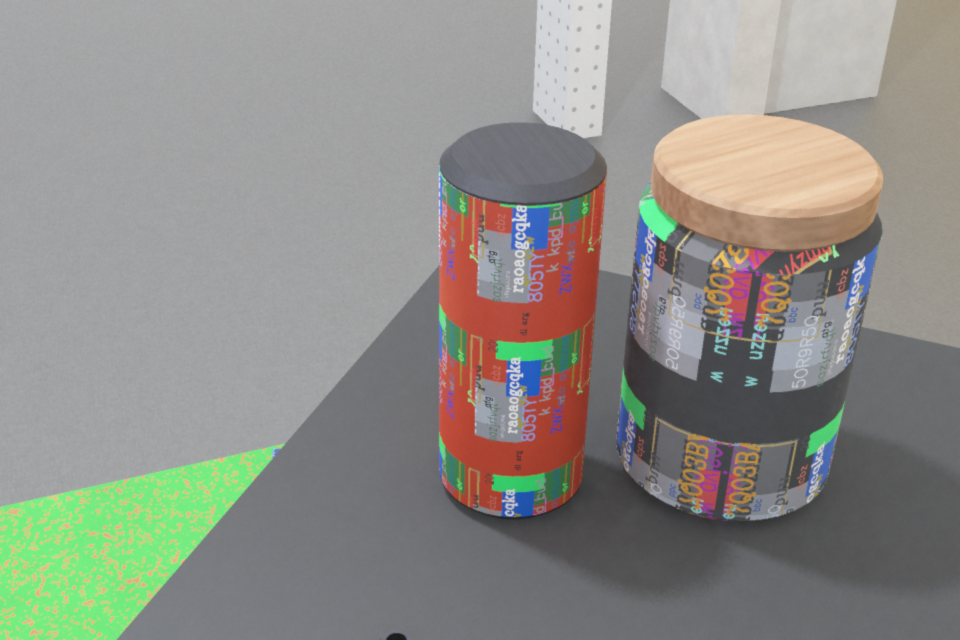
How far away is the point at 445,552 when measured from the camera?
0.43 metres

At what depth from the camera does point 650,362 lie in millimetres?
424

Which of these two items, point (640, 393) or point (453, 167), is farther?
point (640, 393)

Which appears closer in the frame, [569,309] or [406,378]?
[569,309]

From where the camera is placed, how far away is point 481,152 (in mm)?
389

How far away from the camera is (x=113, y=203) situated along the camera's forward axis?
2.64 m

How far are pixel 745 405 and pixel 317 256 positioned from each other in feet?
6.91

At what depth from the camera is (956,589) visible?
1.377 feet

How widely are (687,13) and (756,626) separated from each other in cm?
278.2

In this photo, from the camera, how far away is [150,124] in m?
2.98

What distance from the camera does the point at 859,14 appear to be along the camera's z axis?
9.953 feet

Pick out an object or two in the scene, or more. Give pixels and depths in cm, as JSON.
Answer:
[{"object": "jar", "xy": [745, 313], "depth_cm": 39.1}]

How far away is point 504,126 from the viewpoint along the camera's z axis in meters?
0.41

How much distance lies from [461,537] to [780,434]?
11.6 cm

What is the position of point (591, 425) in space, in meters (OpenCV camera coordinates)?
(0.044, 0.042, 0.491)

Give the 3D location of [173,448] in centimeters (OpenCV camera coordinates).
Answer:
(-48.5, 20.3, 196.3)

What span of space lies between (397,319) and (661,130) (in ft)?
8.32

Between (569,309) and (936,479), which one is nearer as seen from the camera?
(569,309)
